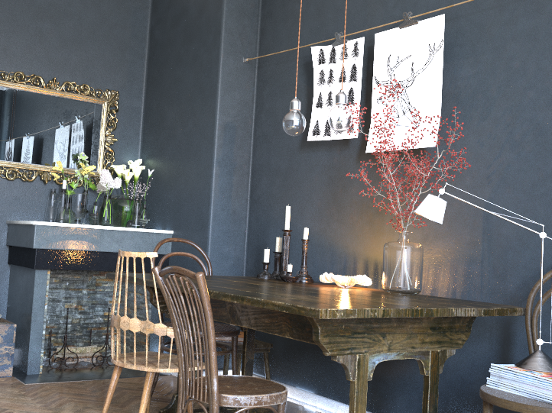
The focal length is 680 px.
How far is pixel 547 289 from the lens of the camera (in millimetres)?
2865

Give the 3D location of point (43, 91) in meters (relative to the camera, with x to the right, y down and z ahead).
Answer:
(-1.68, -0.83, 4.80)

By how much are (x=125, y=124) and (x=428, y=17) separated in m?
2.64

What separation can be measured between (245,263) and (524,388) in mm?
2438

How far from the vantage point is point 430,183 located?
3.07m

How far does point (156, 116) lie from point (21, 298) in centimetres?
167

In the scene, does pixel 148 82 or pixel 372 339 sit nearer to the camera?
pixel 372 339

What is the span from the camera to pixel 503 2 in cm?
314

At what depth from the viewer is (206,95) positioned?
4.57 metres

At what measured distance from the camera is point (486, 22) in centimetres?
320

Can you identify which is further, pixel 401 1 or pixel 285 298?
pixel 401 1

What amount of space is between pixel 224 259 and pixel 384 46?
68.8 inches

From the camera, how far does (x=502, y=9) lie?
3136 millimetres

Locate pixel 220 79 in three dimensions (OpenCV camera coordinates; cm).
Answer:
(-37, -84, 446)

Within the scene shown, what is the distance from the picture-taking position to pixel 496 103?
312cm

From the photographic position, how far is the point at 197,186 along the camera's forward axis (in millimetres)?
4561

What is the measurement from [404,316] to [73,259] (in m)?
2.69

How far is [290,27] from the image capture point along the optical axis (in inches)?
173

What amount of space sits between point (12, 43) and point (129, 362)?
2.86 meters

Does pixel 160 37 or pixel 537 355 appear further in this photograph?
pixel 160 37

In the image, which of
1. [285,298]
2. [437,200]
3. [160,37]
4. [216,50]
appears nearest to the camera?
[285,298]

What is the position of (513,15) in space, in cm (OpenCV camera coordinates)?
(106, -86, 309)

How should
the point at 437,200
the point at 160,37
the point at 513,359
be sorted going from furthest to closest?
the point at 160,37 > the point at 513,359 > the point at 437,200
